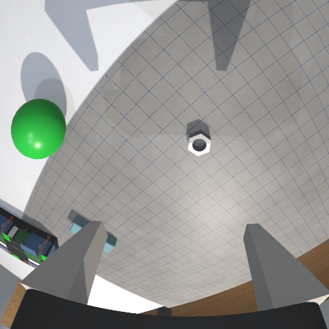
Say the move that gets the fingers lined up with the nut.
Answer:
1.9 cm right; 1.8 cm up
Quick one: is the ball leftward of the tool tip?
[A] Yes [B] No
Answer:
[A] Yes
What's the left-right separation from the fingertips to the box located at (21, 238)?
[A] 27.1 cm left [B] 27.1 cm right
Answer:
[A] 27.1 cm left
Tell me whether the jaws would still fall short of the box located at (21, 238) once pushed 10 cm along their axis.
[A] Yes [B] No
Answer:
[B] No
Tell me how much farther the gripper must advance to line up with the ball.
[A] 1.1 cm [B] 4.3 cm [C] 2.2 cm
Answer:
[B] 4.3 cm
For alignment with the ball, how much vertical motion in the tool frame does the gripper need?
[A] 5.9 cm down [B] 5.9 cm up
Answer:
[B] 5.9 cm up
